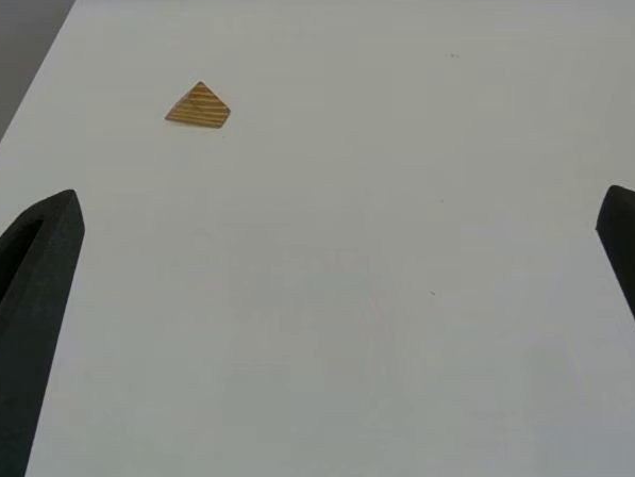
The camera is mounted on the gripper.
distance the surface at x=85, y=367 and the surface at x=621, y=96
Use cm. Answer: 46.1cm
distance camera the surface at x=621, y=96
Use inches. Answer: 22.3in
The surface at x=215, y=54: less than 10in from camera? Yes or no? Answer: No
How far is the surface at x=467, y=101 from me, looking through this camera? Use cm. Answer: 56.1cm
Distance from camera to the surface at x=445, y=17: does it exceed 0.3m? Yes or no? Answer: Yes
